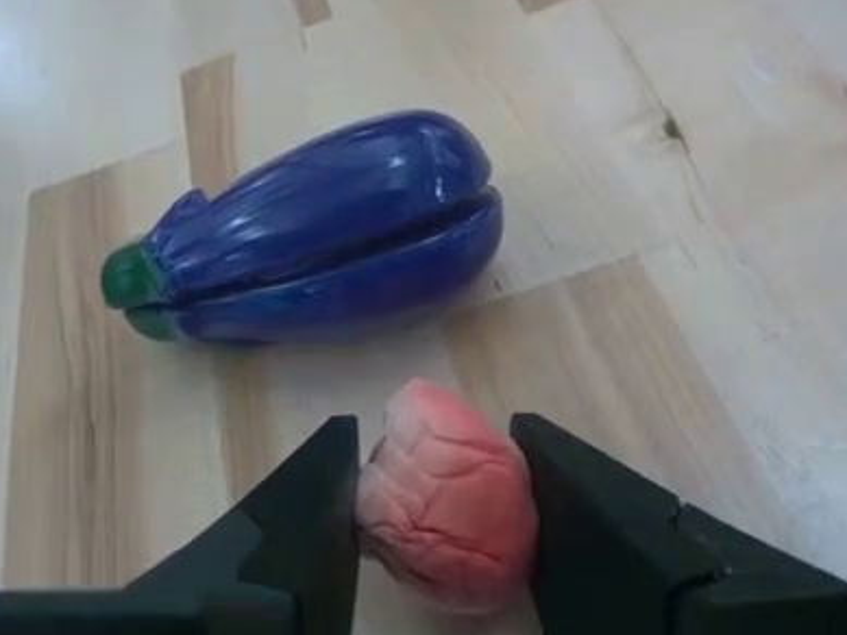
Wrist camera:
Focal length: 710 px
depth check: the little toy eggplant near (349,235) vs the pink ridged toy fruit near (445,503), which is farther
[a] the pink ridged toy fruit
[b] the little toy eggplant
b
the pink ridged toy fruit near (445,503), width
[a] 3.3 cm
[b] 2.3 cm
b
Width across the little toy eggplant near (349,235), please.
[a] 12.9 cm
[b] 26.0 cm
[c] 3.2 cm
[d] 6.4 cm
c
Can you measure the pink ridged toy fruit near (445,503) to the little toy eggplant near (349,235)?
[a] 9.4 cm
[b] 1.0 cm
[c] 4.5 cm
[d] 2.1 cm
c
